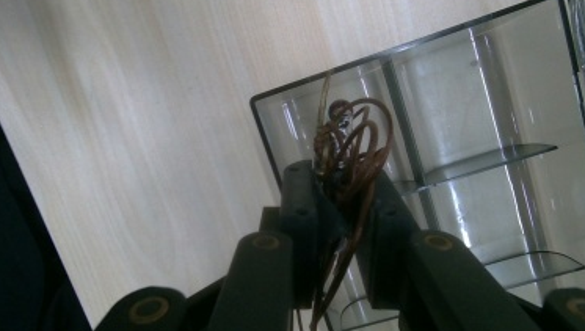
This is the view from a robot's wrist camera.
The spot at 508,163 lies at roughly 175 millimeters from the camera.
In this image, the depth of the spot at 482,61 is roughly 167 millimeters.
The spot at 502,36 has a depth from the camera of 164 millimeters.
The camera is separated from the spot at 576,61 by 163 millimeters.
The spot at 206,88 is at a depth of 181 millimeters.
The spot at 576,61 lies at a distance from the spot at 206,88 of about 186 millimeters.
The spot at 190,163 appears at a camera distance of 190 millimeters.
